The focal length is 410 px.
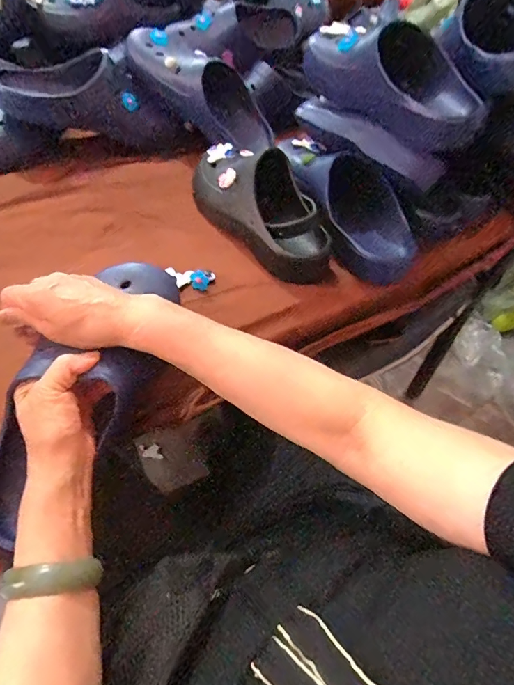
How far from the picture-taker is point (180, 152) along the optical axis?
69.2cm

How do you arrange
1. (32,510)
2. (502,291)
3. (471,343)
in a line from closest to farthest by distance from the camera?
(32,510), (471,343), (502,291)

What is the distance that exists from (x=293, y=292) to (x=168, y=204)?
245mm

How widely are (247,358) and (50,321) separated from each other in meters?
0.16

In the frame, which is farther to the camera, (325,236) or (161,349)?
(325,236)

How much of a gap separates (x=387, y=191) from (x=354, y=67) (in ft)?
0.51

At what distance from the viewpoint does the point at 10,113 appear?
0.61 meters

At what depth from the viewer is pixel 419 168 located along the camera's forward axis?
20.73 inches

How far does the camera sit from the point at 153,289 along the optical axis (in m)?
0.41

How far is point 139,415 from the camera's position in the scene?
1.325 ft

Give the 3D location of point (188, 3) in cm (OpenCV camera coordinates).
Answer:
(-13.7, -67.7, 81.4)

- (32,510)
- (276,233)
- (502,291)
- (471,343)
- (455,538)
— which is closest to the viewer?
(455,538)

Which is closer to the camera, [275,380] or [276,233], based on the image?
[275,380]

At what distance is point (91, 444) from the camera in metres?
0.35

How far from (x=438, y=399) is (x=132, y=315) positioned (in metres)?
1.07

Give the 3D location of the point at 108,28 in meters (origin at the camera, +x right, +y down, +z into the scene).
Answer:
(-0.275, -0.583, 0.758)

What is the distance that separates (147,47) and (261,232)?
1.303 feet

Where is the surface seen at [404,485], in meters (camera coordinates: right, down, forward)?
(0.099, 0.096, 0.273)

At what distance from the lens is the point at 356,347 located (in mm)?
894

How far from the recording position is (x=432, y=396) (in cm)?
118.9

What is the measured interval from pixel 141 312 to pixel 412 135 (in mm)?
404

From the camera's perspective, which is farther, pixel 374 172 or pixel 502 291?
pixel 502 291

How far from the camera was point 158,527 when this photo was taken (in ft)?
1.19
